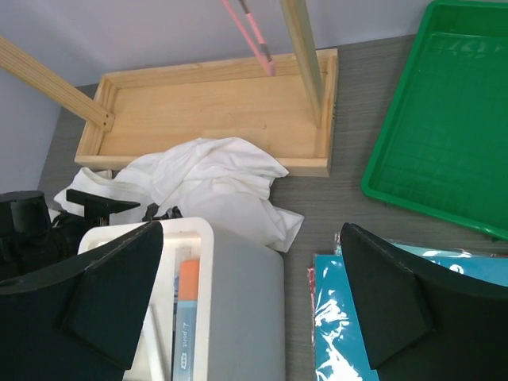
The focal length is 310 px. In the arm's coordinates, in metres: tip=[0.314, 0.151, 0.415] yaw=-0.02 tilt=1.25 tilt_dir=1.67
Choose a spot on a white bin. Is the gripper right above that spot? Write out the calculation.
White bin: at (240, 299)
Where the gripper would land: (332, 280)
Error right in the image ~ -0.080 m
Error up in the image ~ -0.030 m
Image right, in the arm's axes = (cos(yaw), sin(yaw)) = (cos(-0.02), sin(-0.02)) = (1.000, -0.020)
Image up, in the arm's axes = (-sin(yaw), cos(yaw)) = (0.020, 1.000)
Move = error right * image right + error up * image up = -0.080 * (1.000, -0.020) + (-0.030) * (0.020, 1.000) = (-0.081, -0.028) m
Goal = tip + move = (0.314, 0.151) + (-0.081, -0.028) = (0.233, 0.123) m
Length of the move = sqrt((-0.081)**2 + (-0.028)**2) = 0.086 m
Lined up (within 0.02 m)? 0.086 >= 0.02, so no
